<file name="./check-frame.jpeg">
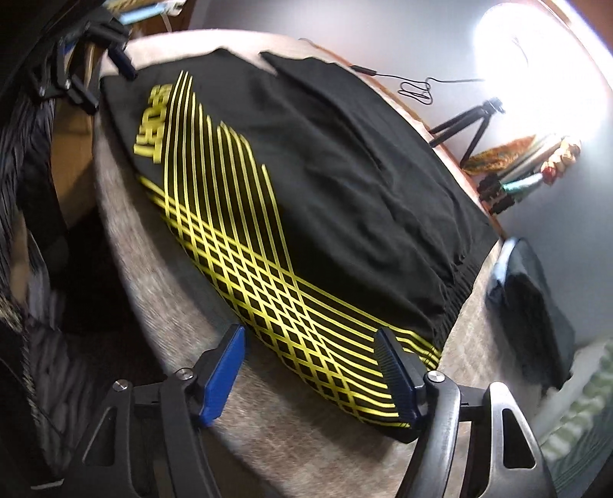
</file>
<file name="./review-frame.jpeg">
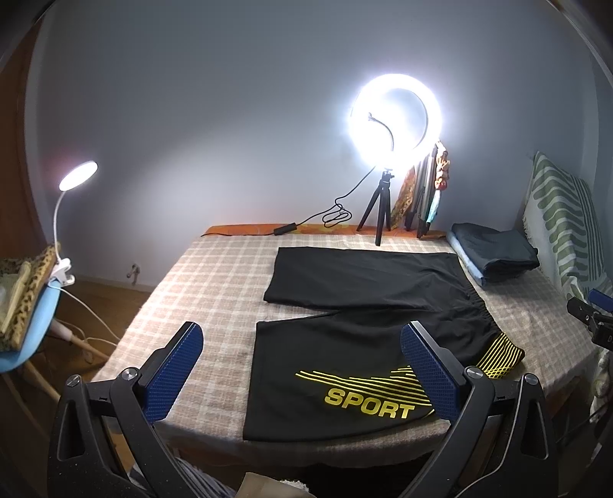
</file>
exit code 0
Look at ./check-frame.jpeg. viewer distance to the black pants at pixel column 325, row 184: 171 mm.
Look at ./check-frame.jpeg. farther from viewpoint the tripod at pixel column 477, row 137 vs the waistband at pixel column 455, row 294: The tripod.
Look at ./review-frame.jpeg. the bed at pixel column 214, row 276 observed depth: 524 mm.
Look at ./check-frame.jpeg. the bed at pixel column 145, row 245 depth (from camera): 113 mm.
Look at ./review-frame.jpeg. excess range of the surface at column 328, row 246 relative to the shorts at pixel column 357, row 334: 263 mm.
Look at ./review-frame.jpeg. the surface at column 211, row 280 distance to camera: 509 mm.
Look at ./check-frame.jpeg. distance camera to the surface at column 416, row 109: 429 mm.
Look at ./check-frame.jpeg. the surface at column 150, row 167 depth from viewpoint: 123 mm.
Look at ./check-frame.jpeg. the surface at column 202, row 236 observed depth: 122 mm.
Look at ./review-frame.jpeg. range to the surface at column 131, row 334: 358 mm.
